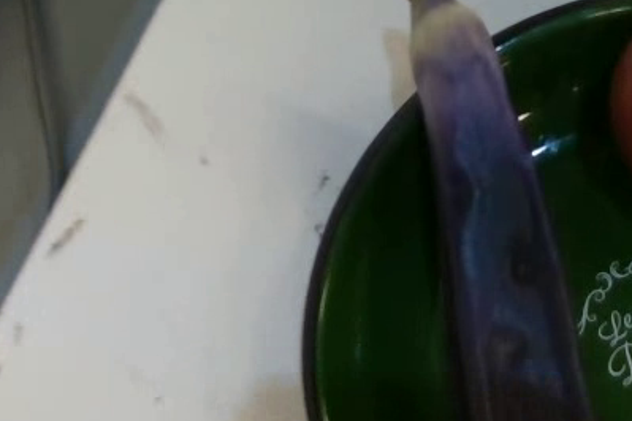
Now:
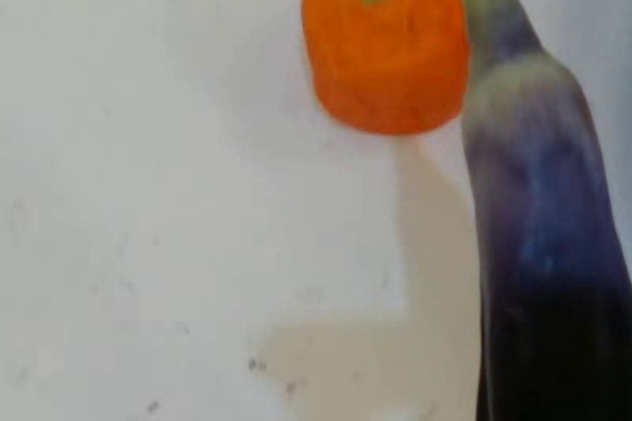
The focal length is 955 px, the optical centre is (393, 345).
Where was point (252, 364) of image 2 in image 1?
out of view
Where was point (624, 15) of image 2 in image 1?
out of view
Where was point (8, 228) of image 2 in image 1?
out of view
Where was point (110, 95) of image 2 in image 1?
out of view
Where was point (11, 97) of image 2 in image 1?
out of view
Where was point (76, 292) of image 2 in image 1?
out of view
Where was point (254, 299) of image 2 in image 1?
out of view
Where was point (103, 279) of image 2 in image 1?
out of view
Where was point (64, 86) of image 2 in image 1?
out of view
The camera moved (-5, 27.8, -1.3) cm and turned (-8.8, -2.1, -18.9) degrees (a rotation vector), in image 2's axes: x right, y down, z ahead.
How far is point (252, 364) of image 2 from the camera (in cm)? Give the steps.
In image 1: out of view, so can't triangulate
Depth by eye ≈ 34.6 cm
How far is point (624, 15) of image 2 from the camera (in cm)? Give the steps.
In image 1: out of view, so can't triangulate
Depth by eye ≈ 33.2 cm
